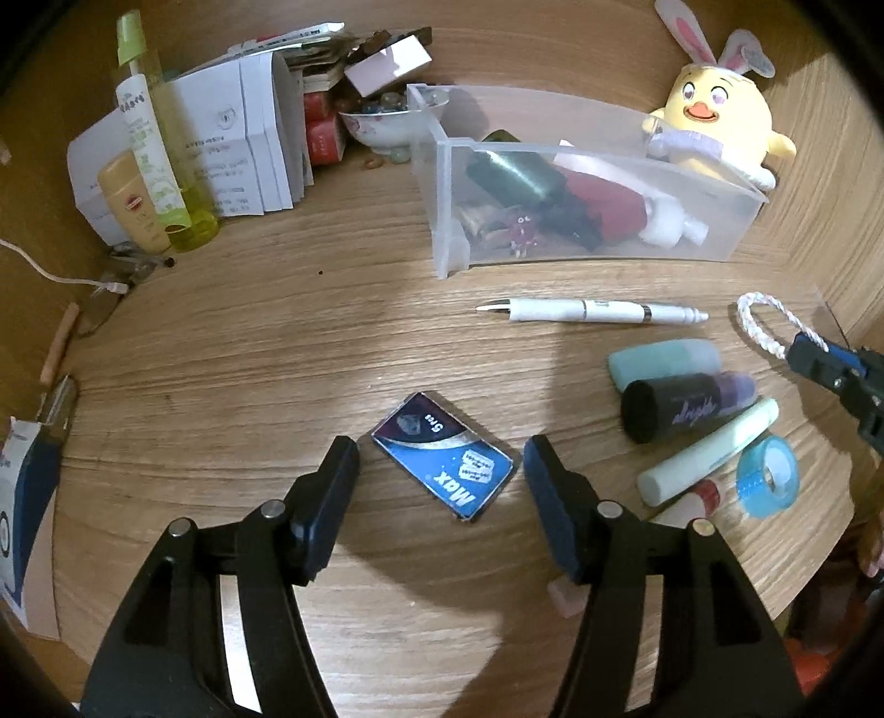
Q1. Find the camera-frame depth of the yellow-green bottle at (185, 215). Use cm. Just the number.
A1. 18.8

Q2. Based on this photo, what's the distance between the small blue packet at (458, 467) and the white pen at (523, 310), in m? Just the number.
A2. 0.081

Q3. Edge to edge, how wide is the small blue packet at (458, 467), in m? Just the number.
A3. 0.027

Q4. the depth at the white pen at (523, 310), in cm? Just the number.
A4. 15.7

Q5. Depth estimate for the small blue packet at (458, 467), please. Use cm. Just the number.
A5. 11.7

